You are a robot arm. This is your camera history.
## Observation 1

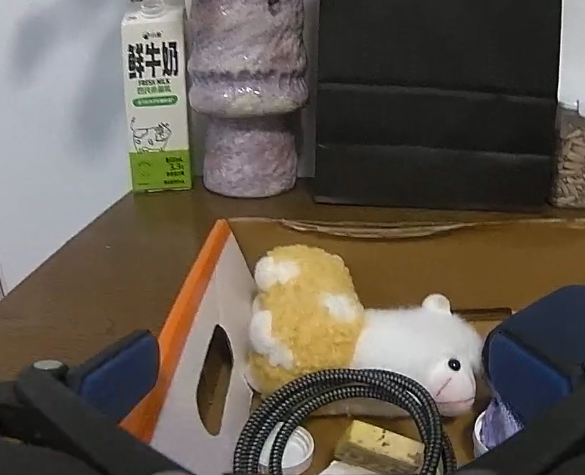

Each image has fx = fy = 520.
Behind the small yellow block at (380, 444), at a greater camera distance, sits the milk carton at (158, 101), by 378 millimeters.
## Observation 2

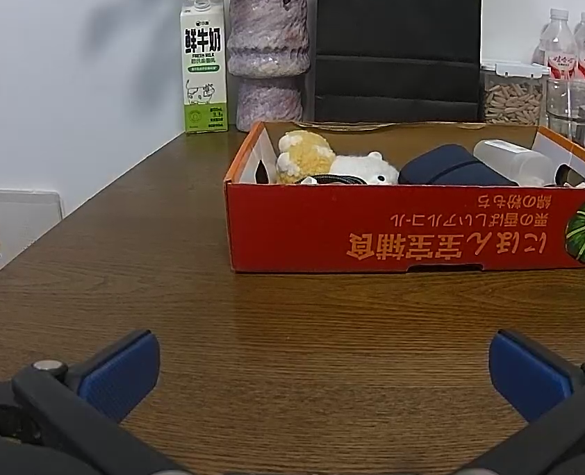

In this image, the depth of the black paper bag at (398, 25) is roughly 732 millimeters.
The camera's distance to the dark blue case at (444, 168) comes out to 441 millimeters.
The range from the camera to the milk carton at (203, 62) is 814 millimeters.
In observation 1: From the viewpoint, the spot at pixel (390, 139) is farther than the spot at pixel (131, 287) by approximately 135 millimeters.
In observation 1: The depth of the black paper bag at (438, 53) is 491 millimeters.
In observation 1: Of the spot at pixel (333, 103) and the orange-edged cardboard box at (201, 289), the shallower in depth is the orange-edged cardboard box at (201, 289).
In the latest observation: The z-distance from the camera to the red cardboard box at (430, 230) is 370 millimeters.
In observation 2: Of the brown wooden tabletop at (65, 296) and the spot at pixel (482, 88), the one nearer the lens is the brown wooden tabletop at (65, 296).
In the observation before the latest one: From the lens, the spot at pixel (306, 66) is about 554 millimeters away.
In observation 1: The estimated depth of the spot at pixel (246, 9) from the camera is 489 millimeters.
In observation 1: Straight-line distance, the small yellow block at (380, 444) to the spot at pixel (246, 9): 439 millimeters.
